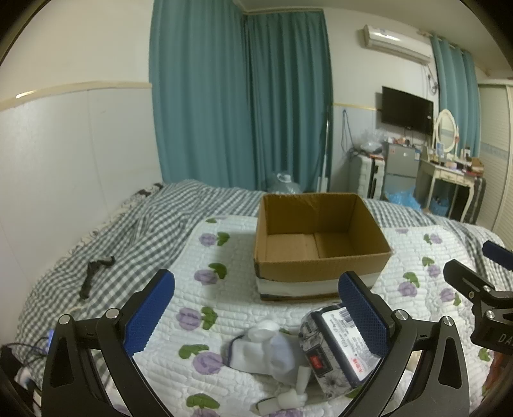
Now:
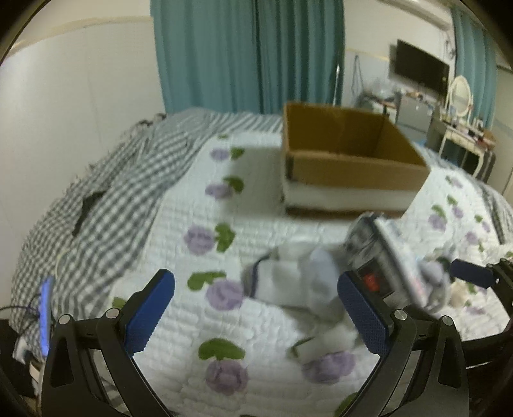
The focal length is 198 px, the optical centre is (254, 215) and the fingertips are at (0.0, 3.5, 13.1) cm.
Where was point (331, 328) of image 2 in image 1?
[286, 392]
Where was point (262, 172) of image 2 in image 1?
[243, 259]
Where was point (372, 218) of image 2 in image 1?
[320, 312]
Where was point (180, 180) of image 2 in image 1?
[173, 263]
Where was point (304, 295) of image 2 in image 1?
[267, 368]
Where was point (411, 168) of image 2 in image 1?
[372, 256]
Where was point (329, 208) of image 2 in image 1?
[296, 296]
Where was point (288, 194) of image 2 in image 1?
[259, 287]
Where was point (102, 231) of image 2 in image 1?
[108, 302]
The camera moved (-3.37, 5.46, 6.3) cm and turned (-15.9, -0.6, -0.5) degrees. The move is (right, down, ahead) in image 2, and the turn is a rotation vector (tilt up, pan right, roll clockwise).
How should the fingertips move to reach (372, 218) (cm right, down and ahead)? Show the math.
Same point in image 1: (320, 312)
Lens distortion: too large to triangulate
Depth by eye ≈ 16.3 cm
Right of the camera ≈ 11.2 cm
Down from the camera ≈ 0.2 cm
From the fingertips = (right, down, depth) − fingertips = (11.2, 0.2, 16.3) − (0.0, 3.5, 13.1) = (11.2, -3.3, 3.2) cm
If I closed now, would that point be between the fingertips? no
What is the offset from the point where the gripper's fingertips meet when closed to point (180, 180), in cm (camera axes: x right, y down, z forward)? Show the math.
Same point in image 1: (173, 263)
Lens distortion: too large to triangulate
Depth by eye ≈ 33.5 cm
Right of the camera ≈ -13.4 cm
Down from the camera ≈ -6.4 cm
From the fingertips = (right, down, depth) − fingertips = (-13.4, -6.4, 33.5) − (0.0, 3.5, 13.1) = (-13.4, -9.9, 20.4) cm
If I closed now, would that point be between the fingertips? no
